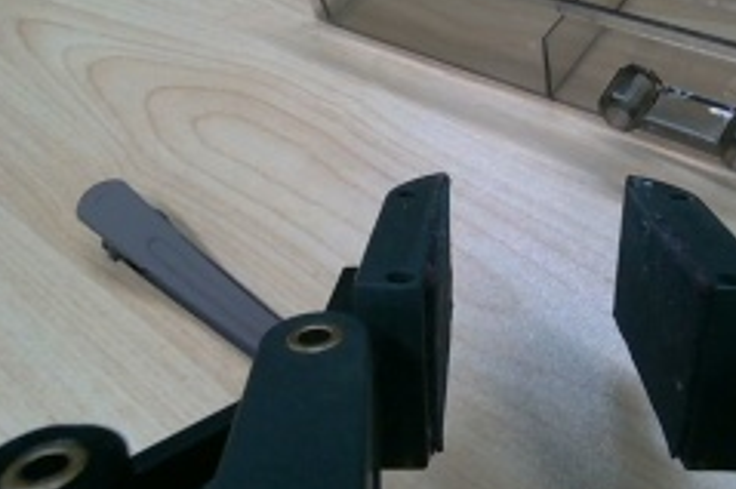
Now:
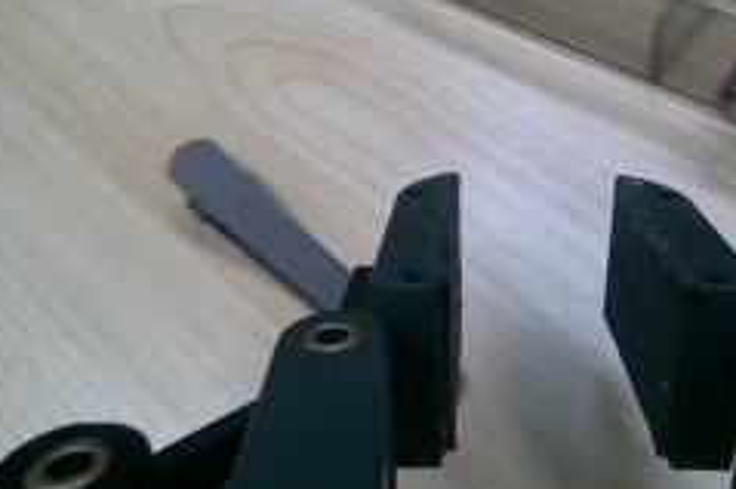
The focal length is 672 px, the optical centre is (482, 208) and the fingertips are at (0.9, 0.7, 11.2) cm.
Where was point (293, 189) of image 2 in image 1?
[206, 223]
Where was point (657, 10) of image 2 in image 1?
[545, 30]
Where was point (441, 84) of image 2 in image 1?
[351, 114]
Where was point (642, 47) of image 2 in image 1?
[537, 66]
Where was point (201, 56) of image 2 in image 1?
[123, 104]
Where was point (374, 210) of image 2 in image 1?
[284, 238]
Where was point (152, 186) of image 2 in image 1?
[69, 230]
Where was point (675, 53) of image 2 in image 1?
[571, 69]
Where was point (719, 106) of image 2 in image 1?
[602, 113]
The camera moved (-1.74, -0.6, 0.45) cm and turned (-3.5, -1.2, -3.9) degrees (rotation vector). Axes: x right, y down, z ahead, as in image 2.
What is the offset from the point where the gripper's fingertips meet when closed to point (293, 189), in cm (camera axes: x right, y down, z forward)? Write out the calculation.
Match in image 1: (206, 223)
Lens distortion: small
Without the rotation = (206, 223) rotated by (3.5, 1.2, 3.9) degrees = (223, 164)
Disparity in x = 223 - 293 = -70 px
Pixels from centre = 223 - 482 = -259 px
Depth = (focal length * move right - pixels from centre * move ahead) / disparity = (672 * (-1.74) - (-259) * 0.45) / (-70) = (-1169.28 - (-116.55)) / (-70) = -1052.73 / (-70) = 15.0 cm
Right of the camera = (x - centre x) * depth / focal length = (293 - 482) * 15.0 / 672 = -4.2 cm
Down from the camera = (y - centre y) * depth / focal length = (189 - 208) * 15.0 / 672 = -0.4 cm
Offset = (right, down, depth) - fingertips = (-4.2, -0.4, 15.0) - (0.9, 0.7, 11.2) = (-5.1, -1.1, 3.8) cm
If I closed now, would that point be between the fingertips? no
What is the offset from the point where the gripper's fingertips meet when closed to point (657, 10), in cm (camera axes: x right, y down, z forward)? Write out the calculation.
Match in image 1: (545, 30)
Lens distortion: small
Without the rotation = (545, 30) rotated by (3.5, 1.2, 3.9) degrees = (574, -10)
Disparity in x = 574 - 657 = -83 px
Pixels from centre = 574 - 482 = 92 px
Depth = (focal length * move right - pixels from centre * move ahead) / disparity = (672 * (-1.74) - 92 * 0.45) / (-83) = (-1169.28 - 41.4) / (-83) = -1210.68 / (-83) = 14.6 cm
Right of the camera = (x - centre x) * depth / focal length = (657 - 482) * 14.6 / 672 = 3.8 cm
Down from the camera = (y - centre y) * depth / focal length = (10 - 208) * 14.6 / 672 = -4.3 cm
Offset = (right, down, depth) - fingertips = (3.8, -4.3, 14.6) - (0.9, 0.7, 11.2) = (2.9, -5.0, 3.4) cm
If I closed now, would that point be between the fingertips? no
